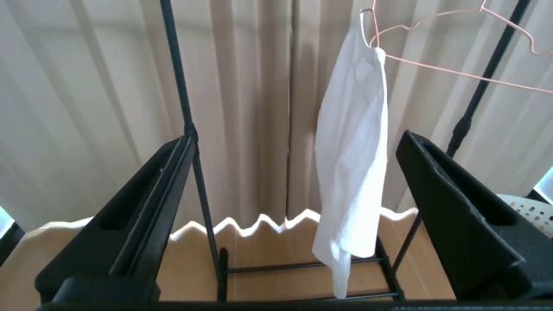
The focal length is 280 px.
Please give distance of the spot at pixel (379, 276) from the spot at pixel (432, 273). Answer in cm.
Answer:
They're about 24.7cm apart.
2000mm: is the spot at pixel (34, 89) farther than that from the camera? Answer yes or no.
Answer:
no
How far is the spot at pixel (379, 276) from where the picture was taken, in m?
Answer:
1.266m.
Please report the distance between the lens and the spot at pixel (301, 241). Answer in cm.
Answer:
Estimated at 143.0cm.
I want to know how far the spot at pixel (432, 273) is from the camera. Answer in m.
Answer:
About 1.274m.
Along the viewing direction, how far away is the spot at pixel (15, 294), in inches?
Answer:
Around 42.9in.
